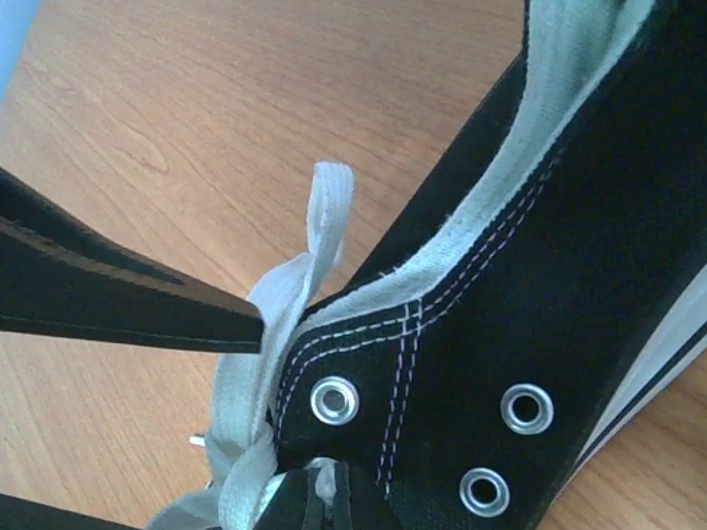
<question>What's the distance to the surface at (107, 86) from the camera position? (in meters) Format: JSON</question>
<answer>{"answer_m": 0.340}</answer>
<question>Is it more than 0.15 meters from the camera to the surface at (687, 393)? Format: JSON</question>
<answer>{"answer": false}</answer>
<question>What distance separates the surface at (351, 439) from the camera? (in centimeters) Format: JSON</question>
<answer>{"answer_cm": 10.9}</answer>
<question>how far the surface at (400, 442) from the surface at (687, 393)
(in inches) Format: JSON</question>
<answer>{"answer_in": 2.3}</answer>
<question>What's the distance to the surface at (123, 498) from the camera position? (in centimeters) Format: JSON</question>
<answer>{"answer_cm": 23.5}</answer>
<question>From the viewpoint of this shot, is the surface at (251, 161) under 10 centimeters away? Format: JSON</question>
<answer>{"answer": false}</answer>
